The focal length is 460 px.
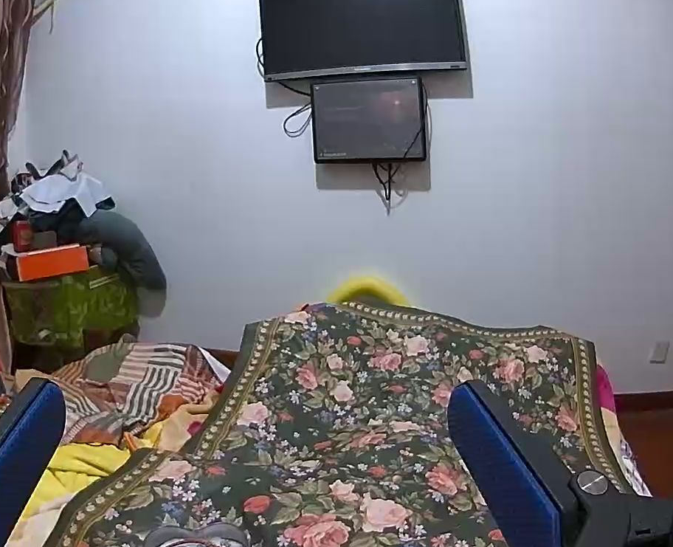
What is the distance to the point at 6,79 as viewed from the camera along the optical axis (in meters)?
1.617

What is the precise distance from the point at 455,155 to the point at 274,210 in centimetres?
70.4

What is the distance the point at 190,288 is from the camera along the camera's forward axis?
6.083 ft

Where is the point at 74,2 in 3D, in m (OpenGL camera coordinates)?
(-1.215, 1.336, -1.665)

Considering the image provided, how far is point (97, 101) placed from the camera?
1.748 metres

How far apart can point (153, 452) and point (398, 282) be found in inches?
48.55

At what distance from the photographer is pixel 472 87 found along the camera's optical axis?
1.453 meters

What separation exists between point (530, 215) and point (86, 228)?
1632mm

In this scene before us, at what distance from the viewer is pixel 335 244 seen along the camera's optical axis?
168.8 cm

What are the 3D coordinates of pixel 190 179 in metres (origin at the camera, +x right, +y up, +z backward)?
(-0.583, 0.382, -1.745)

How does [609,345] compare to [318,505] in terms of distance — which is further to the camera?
[609,345]

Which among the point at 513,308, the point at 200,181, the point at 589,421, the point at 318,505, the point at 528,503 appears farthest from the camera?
the point at 200,181

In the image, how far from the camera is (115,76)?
1.707 meters

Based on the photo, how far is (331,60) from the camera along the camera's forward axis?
4.823 ft

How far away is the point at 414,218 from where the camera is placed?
5.266ft

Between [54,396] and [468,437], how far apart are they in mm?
110

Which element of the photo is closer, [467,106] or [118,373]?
[118,373]

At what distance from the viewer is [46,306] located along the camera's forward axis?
4.871 feet

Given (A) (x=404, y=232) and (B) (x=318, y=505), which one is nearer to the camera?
(B) (x=318, y=505)

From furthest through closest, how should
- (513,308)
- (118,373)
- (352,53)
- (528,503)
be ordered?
(513,308) > (352,53) > (118,373) > (528,503)

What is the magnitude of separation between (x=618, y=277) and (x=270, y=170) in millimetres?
1388

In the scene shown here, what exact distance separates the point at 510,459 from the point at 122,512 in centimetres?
47.1

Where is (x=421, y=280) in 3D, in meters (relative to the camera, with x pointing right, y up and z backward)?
(0.313, -0.028, -1.652)
